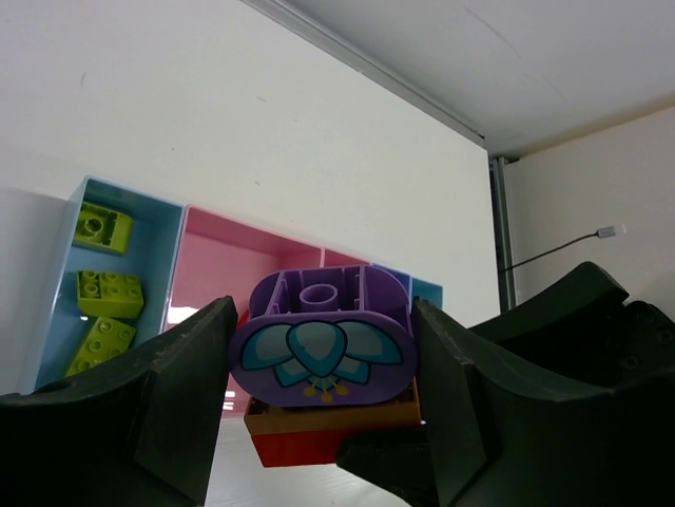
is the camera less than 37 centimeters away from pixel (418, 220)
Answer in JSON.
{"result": false}

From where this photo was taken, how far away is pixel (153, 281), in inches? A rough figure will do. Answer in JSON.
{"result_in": 13}

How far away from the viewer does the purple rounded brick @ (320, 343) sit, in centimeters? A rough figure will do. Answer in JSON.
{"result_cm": 13}

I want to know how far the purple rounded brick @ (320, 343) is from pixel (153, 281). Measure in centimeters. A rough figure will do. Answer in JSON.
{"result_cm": 26}

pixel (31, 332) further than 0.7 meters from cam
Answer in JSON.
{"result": false}

